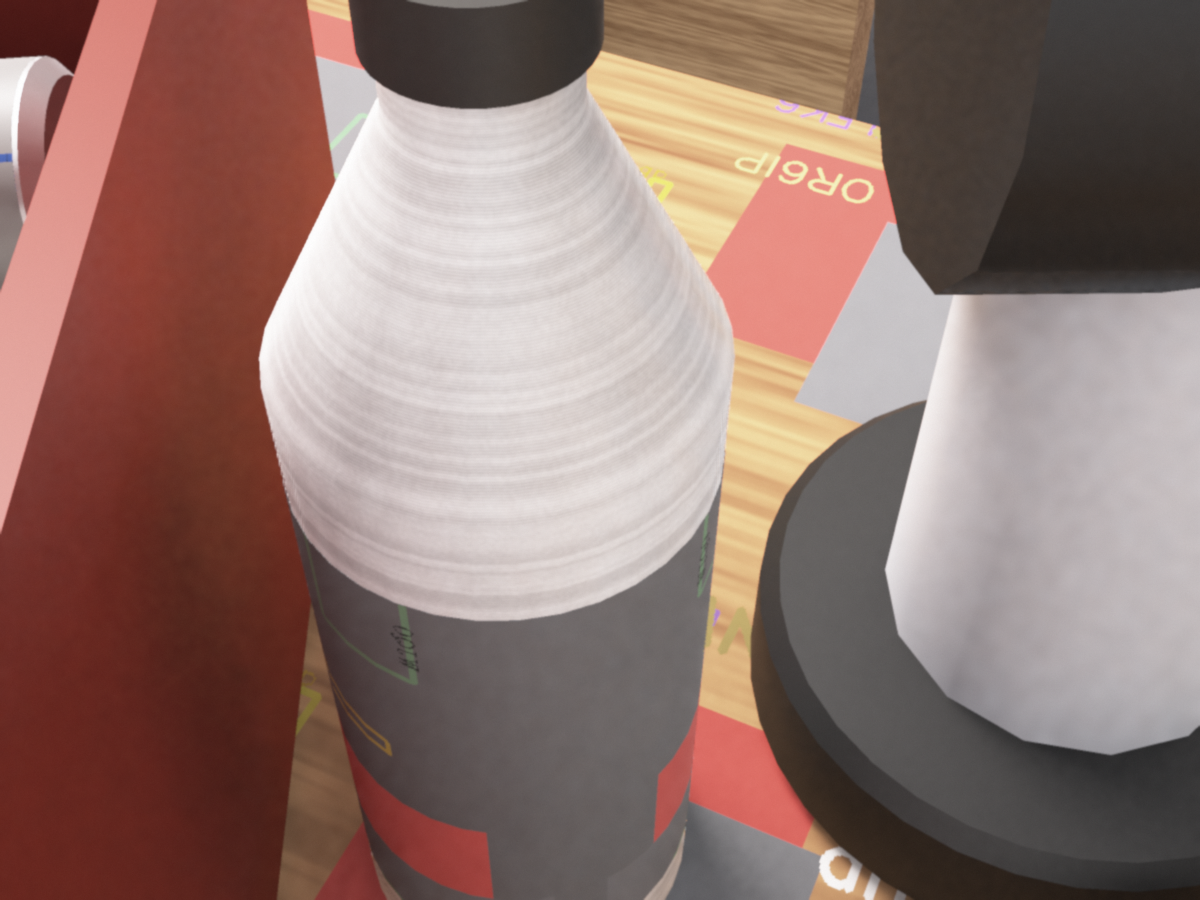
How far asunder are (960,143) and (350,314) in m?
0.085

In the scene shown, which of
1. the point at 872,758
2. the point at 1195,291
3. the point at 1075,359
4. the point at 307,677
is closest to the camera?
the point at 1195,291

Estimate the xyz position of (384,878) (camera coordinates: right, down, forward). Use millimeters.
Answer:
(-44, 88, 307)

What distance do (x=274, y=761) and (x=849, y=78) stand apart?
1565mm

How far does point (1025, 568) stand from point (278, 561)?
0.514ft

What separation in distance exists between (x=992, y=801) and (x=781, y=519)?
81 mm

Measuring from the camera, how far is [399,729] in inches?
9.55

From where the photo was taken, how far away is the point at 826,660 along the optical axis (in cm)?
31.7

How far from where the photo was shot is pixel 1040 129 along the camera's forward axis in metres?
0.172

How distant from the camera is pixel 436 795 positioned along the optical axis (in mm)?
254

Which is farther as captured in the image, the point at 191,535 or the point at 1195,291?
the point at 191,535

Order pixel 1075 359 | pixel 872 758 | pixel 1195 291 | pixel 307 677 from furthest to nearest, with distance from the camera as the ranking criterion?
pixel 307 677 → pixel 872 758 → pixel 1075 359 → pixel 1195 291

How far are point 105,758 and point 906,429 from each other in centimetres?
21.9

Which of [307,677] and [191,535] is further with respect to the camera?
[307,677]

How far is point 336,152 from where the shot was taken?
1.599 feet

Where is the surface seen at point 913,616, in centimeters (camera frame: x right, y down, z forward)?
(6.6, 3.5, 31.2)

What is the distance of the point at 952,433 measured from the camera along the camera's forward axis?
0.274 metres

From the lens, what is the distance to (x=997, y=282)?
205 mm

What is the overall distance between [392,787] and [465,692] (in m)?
0.045

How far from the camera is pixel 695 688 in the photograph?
0.266 m

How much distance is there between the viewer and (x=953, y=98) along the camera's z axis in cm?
20.5

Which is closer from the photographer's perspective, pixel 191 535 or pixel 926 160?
pixel 926 160

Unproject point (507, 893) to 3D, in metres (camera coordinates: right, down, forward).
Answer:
(-0.017, 0.082, 0.277)
